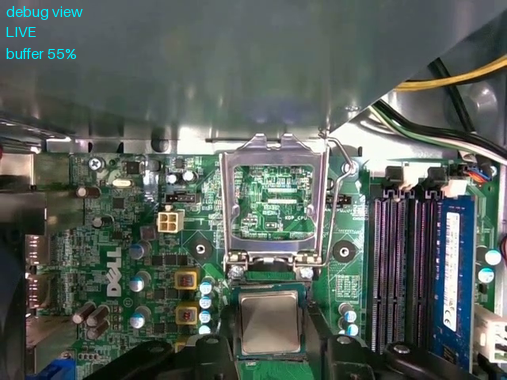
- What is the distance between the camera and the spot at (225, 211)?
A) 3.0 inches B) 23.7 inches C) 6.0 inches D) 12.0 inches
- C
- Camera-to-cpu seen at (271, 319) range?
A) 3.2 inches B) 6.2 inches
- B
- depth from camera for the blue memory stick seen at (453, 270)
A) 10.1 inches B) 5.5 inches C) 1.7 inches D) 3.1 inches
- B
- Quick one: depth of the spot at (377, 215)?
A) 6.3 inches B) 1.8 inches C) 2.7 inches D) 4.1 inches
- A
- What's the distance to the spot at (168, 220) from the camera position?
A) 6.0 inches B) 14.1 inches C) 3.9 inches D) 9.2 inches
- A
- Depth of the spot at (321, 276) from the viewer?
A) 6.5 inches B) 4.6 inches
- A
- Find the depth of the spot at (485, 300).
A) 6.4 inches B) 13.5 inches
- A
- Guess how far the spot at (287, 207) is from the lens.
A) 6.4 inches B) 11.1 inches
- A
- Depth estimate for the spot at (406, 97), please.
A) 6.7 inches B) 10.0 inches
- A
